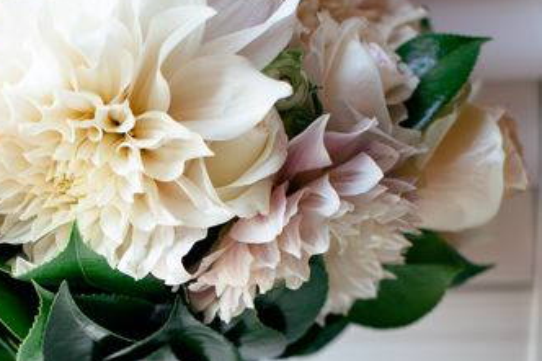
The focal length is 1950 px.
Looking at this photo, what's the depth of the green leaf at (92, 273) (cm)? 70.0 centimetres
